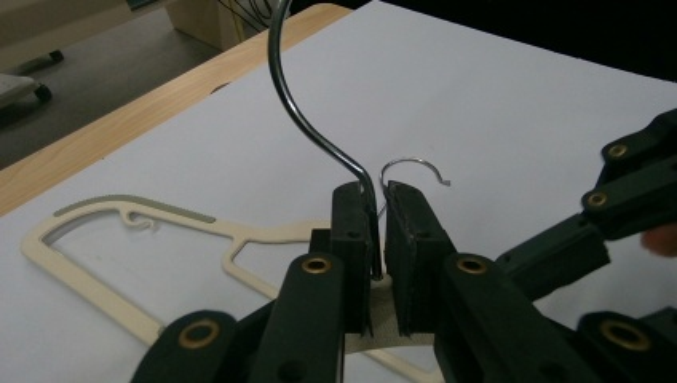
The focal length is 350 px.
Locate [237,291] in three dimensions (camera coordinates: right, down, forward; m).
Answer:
(-0.064, 0.063, 0.218)

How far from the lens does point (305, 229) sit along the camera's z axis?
0.794 feet

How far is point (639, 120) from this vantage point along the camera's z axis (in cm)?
29.8

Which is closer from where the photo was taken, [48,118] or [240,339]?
[240,339]

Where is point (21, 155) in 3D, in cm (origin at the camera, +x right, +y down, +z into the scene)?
(-114.5, -13.0, 124.0)

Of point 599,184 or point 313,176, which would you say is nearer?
point 599,184

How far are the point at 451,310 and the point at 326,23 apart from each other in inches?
19.42

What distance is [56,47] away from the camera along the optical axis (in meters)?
1.07

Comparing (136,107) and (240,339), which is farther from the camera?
(136,107)

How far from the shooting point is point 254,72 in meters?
0.38

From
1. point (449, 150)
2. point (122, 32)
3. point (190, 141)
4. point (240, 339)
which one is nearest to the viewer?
point (240, 339)

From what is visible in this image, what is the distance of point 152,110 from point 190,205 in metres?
0.18

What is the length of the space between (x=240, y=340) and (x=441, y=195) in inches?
8.67

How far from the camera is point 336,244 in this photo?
7.8 centimetres

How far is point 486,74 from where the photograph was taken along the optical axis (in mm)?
354

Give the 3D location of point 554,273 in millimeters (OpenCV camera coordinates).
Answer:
(66, 25, 105)

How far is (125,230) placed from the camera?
252 millimetres

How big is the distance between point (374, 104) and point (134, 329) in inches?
10.22

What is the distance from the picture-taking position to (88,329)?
20.6 centimetres

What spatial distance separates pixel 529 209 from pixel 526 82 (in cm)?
16.3

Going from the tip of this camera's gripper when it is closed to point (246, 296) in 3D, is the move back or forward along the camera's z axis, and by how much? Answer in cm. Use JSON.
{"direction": "forward", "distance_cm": 10.2}

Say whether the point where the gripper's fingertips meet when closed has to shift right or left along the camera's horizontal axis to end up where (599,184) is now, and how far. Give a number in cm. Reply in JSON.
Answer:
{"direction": "right", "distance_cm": 9.3}

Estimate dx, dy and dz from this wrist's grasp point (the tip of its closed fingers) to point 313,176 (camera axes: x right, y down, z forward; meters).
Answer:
(-0.030, -0.020, 0.163)

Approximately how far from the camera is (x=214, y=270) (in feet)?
0.75

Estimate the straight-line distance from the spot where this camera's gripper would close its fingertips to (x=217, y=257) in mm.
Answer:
156

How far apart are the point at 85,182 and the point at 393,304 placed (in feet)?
0.98

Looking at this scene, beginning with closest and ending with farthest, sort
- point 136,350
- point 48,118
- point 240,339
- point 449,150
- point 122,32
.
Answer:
point 240,339, point 136,350, point 449,150, point 48,118, point 122,32
